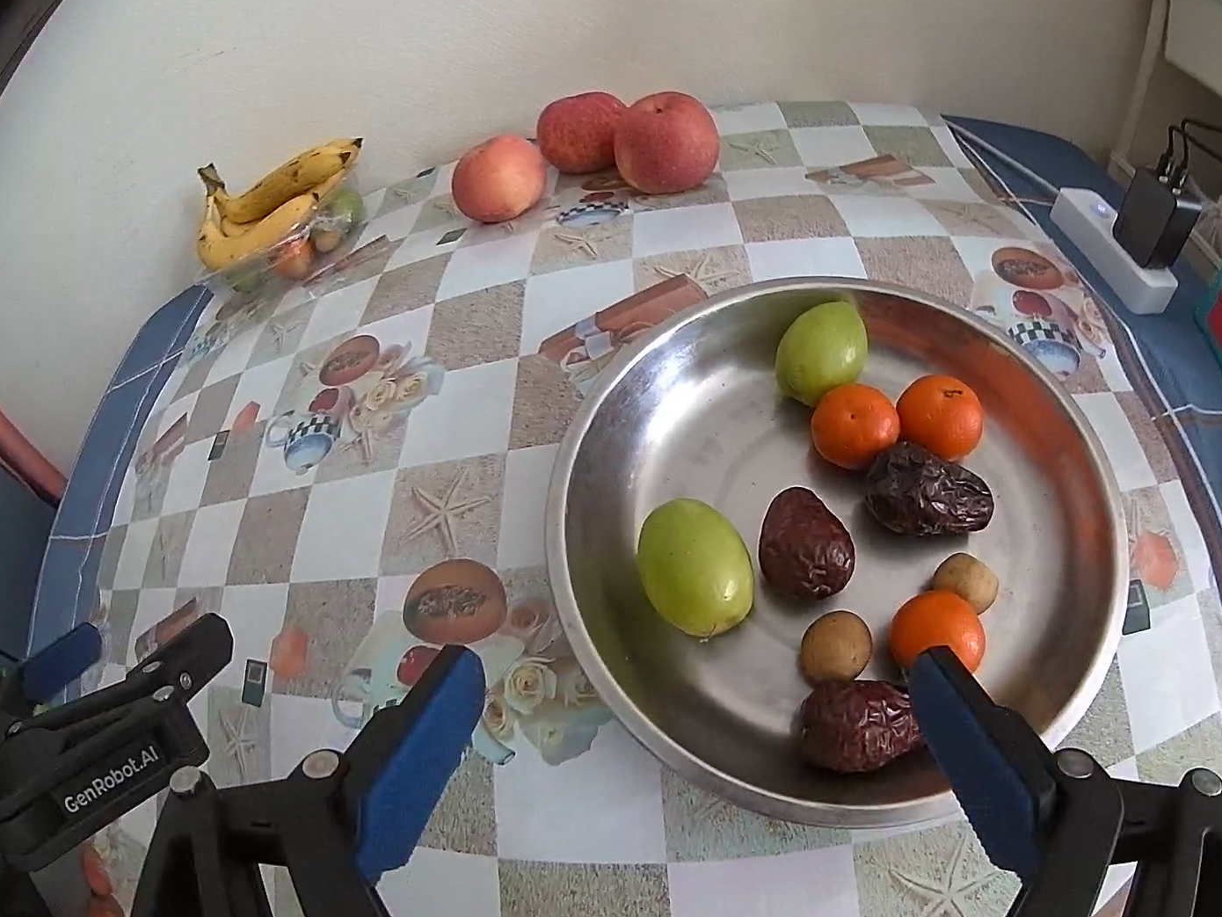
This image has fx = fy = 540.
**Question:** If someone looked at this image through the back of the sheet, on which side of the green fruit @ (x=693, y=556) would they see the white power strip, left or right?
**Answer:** Left.

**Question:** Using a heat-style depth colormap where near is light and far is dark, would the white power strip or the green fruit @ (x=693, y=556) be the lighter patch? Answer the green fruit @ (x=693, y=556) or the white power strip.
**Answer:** The green fruit.

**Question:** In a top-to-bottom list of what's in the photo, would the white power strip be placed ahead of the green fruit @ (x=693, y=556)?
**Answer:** Yes.

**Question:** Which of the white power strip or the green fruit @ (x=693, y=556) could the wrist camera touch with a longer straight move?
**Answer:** The white power strip.

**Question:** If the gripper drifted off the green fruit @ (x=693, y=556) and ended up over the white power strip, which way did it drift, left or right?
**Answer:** Right.

